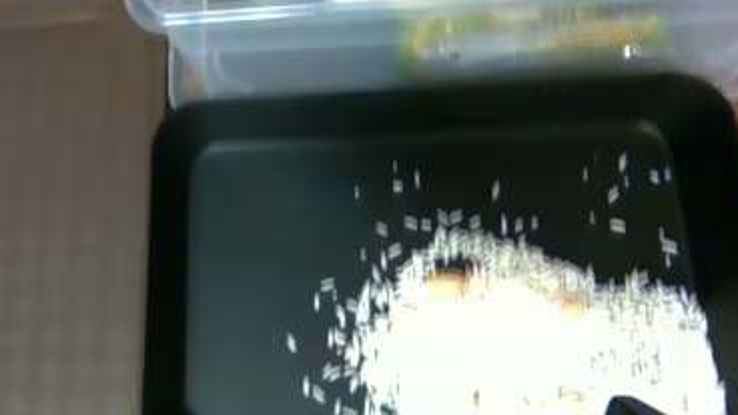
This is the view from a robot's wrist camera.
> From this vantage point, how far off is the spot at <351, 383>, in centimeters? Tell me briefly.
From where the picture was taken, the spot at <351, 383> is about 31.9 centimeters away.
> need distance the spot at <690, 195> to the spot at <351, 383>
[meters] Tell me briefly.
Measured in 3D, the distance from the spot at <690, 195> to the spot at <351, 383> is 0.189 meters.
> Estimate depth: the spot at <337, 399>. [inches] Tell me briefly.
The camera sees the spot at <337, 399> at a depth of 12.5 inches.
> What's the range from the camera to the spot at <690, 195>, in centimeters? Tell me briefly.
The camera is separated from the spot at <690, 195> by 34.3 centimeters.
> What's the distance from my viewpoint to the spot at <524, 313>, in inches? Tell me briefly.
The spot at <524, 313> is at a depth of 12.9 inches.
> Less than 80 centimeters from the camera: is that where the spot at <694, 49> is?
yes
